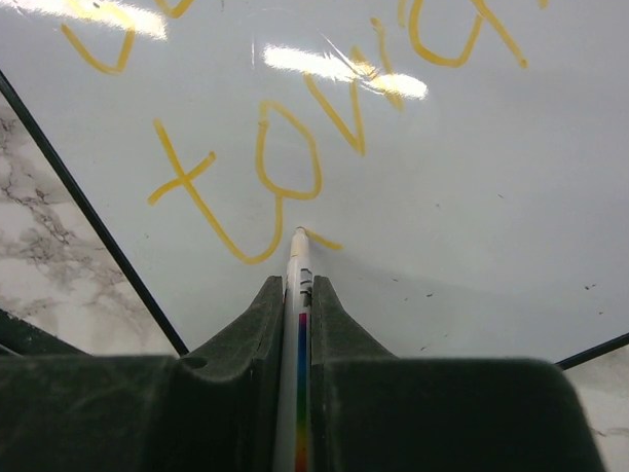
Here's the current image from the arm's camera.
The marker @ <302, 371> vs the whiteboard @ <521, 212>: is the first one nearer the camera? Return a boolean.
true

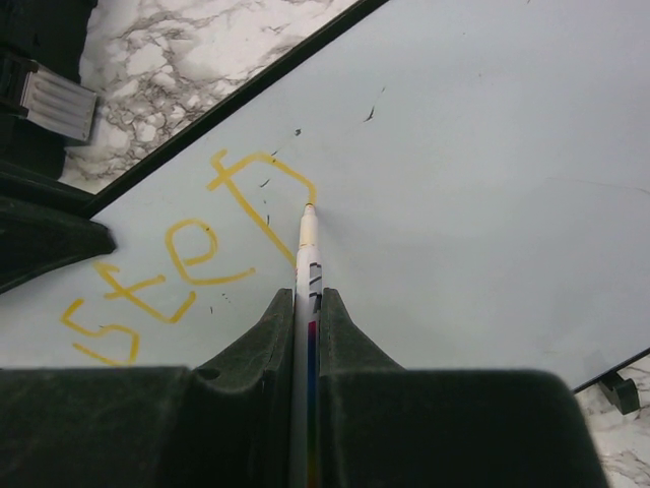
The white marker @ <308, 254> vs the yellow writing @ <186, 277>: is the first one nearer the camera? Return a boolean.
true

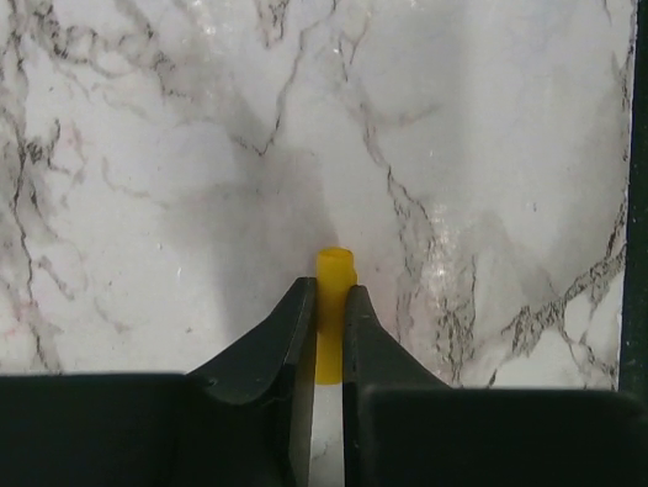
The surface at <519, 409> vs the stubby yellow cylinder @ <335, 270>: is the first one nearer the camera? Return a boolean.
true

